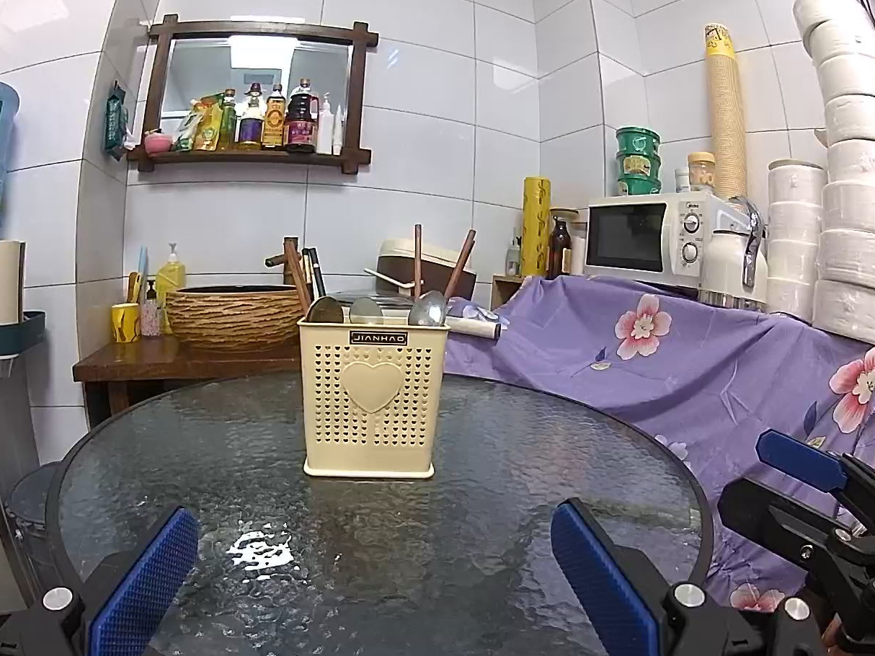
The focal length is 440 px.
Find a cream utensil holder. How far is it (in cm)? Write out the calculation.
Position in the image: (370, 378)
Opposite edges: (303, 399), (439, 399)
Size in the image = 439 - 303 = 136 px
Real size ≈ 13.2 cm
Distance = focal length · real size / size in the image = 440 · 13.2 / 136 = 42.7 cm
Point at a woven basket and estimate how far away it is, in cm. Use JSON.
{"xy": [210, 317], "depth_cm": 95.1}
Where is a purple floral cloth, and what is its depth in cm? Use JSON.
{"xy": [694, 375], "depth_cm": 71.0}
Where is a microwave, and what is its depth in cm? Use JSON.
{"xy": [650, 238], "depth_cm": 96.3}
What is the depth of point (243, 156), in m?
1.183
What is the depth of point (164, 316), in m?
1.195
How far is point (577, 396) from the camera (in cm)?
88.4
